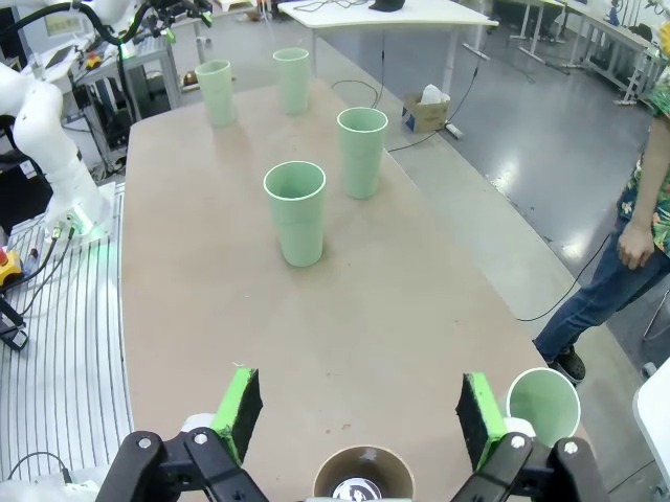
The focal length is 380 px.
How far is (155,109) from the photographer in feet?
8.059

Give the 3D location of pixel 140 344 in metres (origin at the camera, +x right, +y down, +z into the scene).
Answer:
(-0.307, 0.127, 0.532)

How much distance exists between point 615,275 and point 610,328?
91.3 centimetres

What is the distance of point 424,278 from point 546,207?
1878 mm

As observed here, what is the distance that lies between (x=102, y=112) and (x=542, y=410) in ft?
9.575

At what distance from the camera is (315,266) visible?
2.053ft

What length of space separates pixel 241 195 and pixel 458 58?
150.13 inches

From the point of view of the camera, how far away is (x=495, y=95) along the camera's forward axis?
9.687ft

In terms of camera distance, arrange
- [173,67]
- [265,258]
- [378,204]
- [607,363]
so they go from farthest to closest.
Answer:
[173,67] > [607,363] > [378,204] > [265,258]

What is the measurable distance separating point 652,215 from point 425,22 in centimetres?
154.1

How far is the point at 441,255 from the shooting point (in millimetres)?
635

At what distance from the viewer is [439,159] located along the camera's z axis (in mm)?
2294

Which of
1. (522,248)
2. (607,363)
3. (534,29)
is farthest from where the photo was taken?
(534,29)

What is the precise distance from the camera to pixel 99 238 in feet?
2.820

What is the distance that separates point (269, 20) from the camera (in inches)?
168.40

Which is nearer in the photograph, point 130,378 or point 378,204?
point 130,378

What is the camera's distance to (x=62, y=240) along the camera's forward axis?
815 mm

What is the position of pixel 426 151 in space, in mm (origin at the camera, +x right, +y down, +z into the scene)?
(599, -746, 2345)

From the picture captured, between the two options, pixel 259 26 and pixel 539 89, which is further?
pixel 259 26

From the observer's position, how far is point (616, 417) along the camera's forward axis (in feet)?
4.031

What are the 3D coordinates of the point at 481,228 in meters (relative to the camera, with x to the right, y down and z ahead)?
(0.783, -0.194, 1.914)

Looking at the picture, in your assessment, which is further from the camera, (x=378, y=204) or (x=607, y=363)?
(x=607, y=363)

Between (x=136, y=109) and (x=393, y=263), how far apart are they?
2.362m
